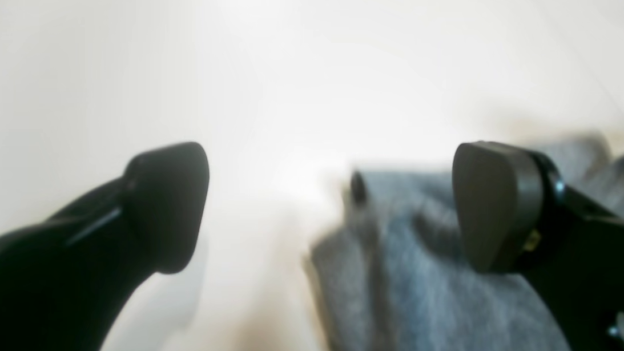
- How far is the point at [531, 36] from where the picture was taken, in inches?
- Close to 10.6 in.
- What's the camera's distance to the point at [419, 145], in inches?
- Maybe 8.7 in.
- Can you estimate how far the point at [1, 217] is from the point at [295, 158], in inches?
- roughly 6.4 in
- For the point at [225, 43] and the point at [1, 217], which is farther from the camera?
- The point at [225, 43], I'd say.
